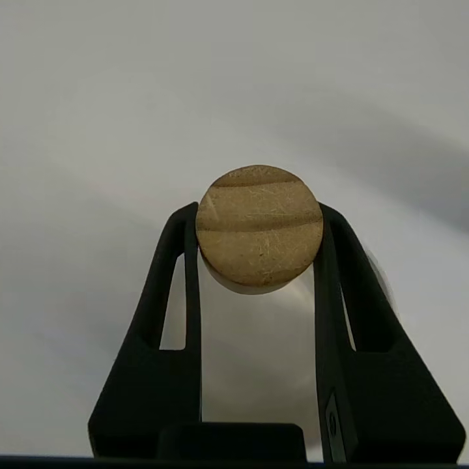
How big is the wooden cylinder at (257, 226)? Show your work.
Real span: about 3.6 cm
Edge pixels: (197, 213), (320, 241)
Span in the image = sqrt((320 - 197)^2 + (241 - 213)^2) = 126 px
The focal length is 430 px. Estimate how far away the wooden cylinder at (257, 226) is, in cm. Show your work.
Distance = focal length * real span / span in the image = 430 * 3.6 / 126 = 12.3 cm
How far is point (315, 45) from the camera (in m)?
0.291
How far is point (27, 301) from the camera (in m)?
0.250
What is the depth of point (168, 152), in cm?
27.0
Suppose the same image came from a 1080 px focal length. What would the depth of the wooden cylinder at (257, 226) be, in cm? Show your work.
Distance = focal length * real span / span in the image = 1080 * 3.6 / 126 = 30.9 cm
